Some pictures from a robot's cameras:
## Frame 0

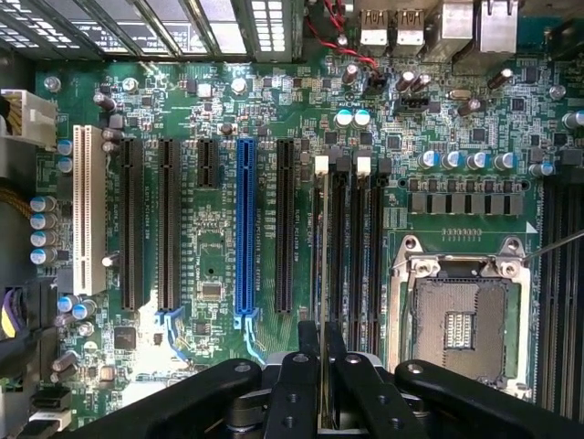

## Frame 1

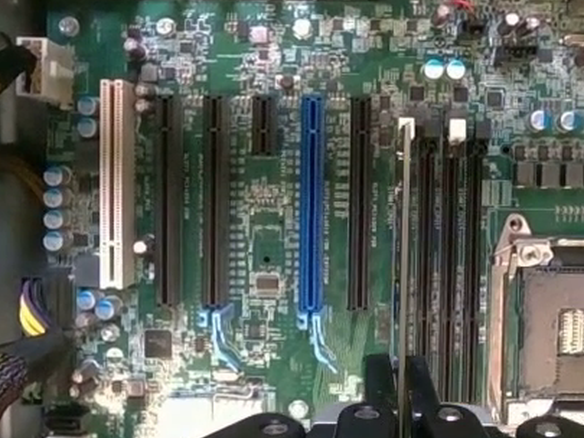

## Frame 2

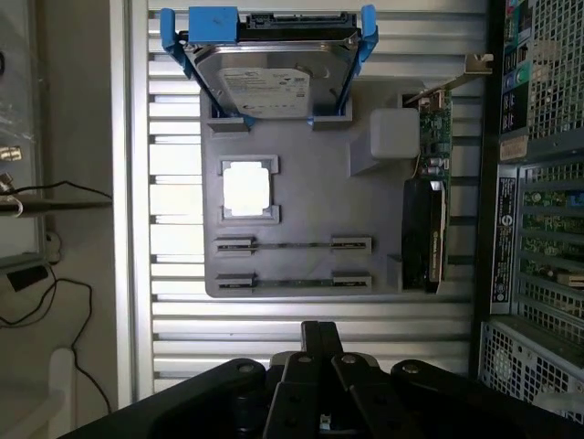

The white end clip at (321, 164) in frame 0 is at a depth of 175 millimeters.
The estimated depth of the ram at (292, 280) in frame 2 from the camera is 352 millimeters.
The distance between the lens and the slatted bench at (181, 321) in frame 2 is 368 millimeters.
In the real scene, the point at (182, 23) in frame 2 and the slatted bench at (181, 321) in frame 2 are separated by 298 millimeters, point to point.
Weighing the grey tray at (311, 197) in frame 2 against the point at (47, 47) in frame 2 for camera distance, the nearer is the grey tray at (311, 197) in frame 2.
